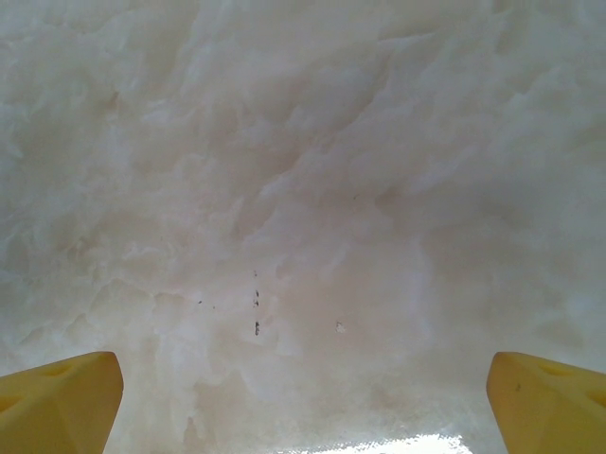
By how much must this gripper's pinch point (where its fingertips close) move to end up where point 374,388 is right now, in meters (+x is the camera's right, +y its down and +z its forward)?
(0.029, 0.030, 0.060)

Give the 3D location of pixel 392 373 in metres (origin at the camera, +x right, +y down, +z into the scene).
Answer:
(0.036, 0.058, 0.151)

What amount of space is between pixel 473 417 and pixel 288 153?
0.434ft

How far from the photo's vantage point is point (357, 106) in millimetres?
161

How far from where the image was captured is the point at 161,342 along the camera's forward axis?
193mm

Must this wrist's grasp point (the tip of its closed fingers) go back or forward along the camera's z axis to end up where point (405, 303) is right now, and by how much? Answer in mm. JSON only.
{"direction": "forward", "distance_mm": 57}

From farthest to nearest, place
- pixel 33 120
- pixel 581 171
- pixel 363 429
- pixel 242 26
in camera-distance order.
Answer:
pixel 33 120 → pixel 242 26 → pixel 363 429 → pixel 581 171

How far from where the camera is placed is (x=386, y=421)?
15.1 centimetres

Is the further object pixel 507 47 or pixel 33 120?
pixel 33 120

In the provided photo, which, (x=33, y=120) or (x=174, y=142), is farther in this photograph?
(x=33, y=120)

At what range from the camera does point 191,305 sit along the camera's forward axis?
18.7 cm

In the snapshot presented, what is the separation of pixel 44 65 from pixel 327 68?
0.190 meters

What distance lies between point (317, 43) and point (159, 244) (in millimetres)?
127

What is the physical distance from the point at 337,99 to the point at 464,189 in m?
0.067

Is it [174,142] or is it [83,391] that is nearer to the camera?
[83,391]

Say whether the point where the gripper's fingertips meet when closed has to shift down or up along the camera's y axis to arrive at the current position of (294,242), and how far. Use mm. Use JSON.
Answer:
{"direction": "up", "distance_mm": 30}

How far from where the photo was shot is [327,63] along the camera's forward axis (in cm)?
16.7

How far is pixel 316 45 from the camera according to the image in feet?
0.555

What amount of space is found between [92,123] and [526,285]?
0.776 ft

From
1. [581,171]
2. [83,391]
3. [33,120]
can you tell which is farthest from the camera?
[33,120]

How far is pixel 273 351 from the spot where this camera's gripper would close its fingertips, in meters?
0.081

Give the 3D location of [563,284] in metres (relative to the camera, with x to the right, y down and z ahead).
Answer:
(0.093, 0.019, 0.132)

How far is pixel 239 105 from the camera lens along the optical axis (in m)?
0.182

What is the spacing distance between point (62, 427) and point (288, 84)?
15.3cm

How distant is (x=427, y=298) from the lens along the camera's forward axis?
148mm

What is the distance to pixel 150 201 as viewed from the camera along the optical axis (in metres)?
0.199

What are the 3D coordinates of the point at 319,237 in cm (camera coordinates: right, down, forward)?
(0.7, 0.3, 16.5)
